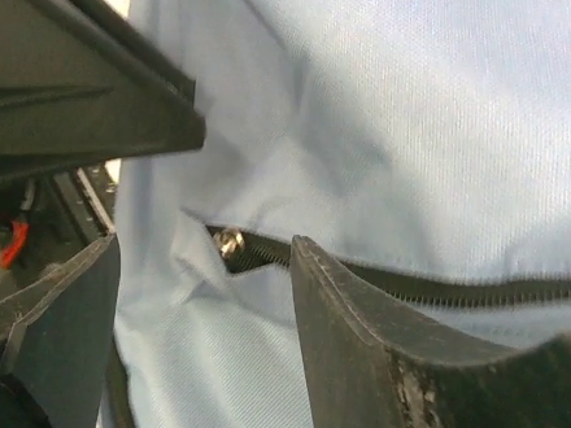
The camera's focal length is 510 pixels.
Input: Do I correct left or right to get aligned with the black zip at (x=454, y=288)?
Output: Compared with the jaws, the black zip at (x=454, y=288) is off to the right.
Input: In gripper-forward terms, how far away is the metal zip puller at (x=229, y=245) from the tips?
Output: Along where the gripper points, the separation between its tips and the metal zip puller at (x=229, y=245) is 1.9 cm.
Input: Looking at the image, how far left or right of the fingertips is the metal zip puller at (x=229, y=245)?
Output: The left-right offset of the metal zip puller at (x=229, y=245) with respect to the end effector is 0.8 cm to the right.
